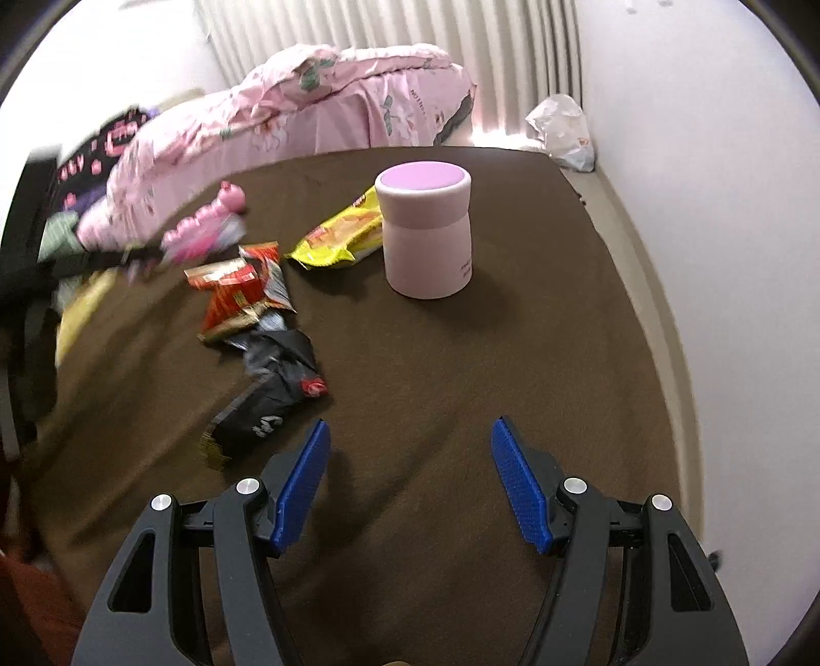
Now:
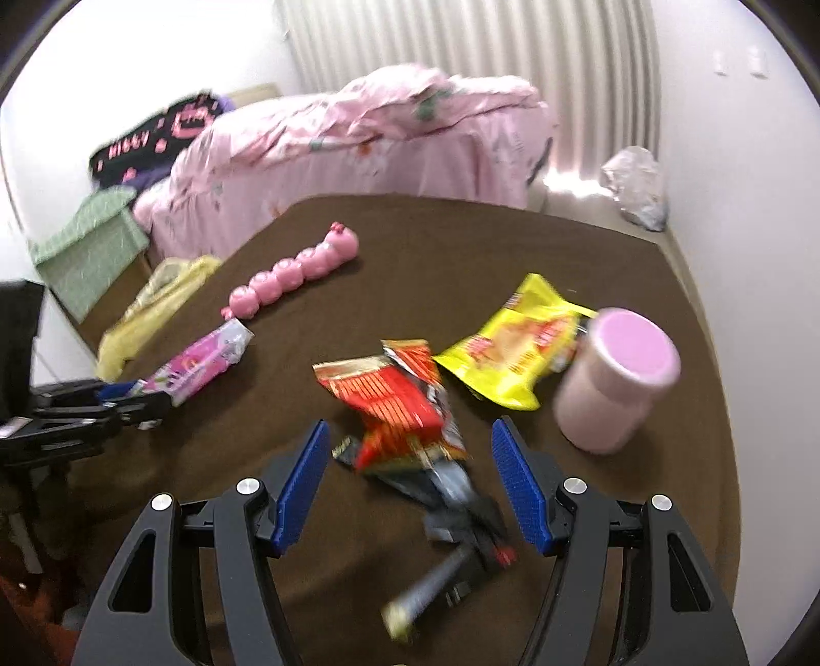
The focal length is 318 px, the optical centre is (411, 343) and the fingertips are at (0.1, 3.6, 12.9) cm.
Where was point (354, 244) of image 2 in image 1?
[241, 196]
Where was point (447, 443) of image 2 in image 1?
[268, 298]
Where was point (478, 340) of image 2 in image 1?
[317, 230]
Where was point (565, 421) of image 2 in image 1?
[391, 277]
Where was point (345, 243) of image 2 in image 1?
[232, 196]
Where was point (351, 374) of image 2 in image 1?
[214, 275]
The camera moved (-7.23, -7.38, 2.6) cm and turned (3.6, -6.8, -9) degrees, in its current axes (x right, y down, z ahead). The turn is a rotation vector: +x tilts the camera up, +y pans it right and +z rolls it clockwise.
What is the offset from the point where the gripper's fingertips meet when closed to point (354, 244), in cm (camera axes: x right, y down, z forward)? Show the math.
Same point in image 1: (241, 196)
Lens distortion: too large to triangulate
Depth ≈ 28.9 cm
Right of the camera ≈ -5.4 cm
Down from the camera ≈ -9.5 cm
From the fingertips = (right, down, depth) - fingertips = (-5.4, -9.5, 28.9) - (0.1, 3.6, 12.9) = (-5.5, -13.1, 16.0) cm
Would the fingertips close on that exact spot? no
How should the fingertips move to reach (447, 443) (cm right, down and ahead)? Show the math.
Same point in image 1: (268, 298)
Lens distortion: small
Corrected for the turn = (268, 298) rotated by (-3.6, 6.8, 9) degrees = (319, 302)
Disparity in y = 302 - 443 = -141 px
Pixels from centre = 302 - 343 = -41 px
Depth = (focal length * move down - pixels from centre * move ahead) / disparity = (318 * (-7.38) - (-41) * 2.6) / (-141) = (-2346.84 - (-106.6)) / (-141) = -2240.24 / (-141) = 15.9 cm
Right of the camera ≈ 1.9 cm
Down from the camera ≈ 5.2 cm
From the fingertips = (right, down, depth) - fingertips = (1.9, 5.2, 15.9) - (0.1, 3.6, 12.9) = (1.8, 1.6, 3.0) cm
Would the fingertips close on that exact spot? no
